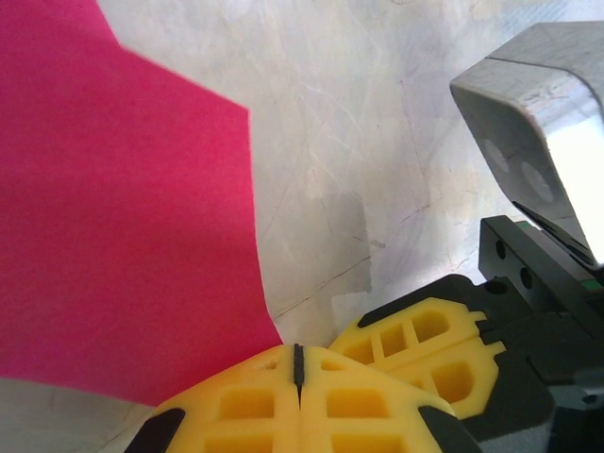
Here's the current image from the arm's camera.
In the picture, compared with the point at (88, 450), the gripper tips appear higher.
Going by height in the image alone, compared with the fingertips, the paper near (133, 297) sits higher.
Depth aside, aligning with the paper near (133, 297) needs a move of 3.3 centimeters to the left and 2.8 centimeters up.
